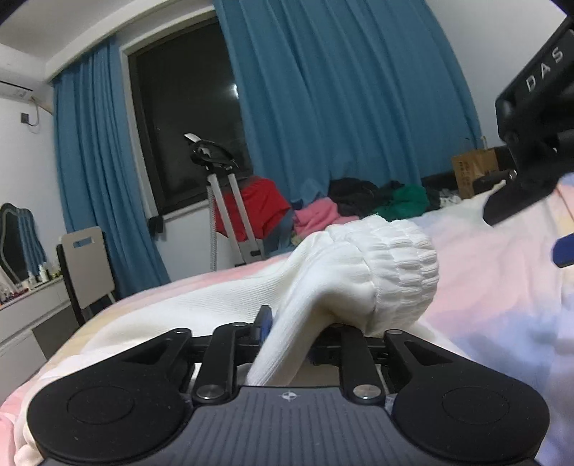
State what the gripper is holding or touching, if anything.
The gripper is touching a bunched-up piece of white fabric.
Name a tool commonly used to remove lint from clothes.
A lint roller
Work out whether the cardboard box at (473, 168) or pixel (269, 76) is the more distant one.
pixel (269, 76)
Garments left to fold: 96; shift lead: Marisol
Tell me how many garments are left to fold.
There are 96 garments left to fold.
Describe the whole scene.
A wrist camera looks across a room with long blue curtains over a tall dark window. White fabric is bunched up in front of the black gripper on a pale pink and blue surface, with more colourful cloth piled near the window. A light-coloured chair stands to the left, near a mirror.
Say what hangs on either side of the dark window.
Blue curtains
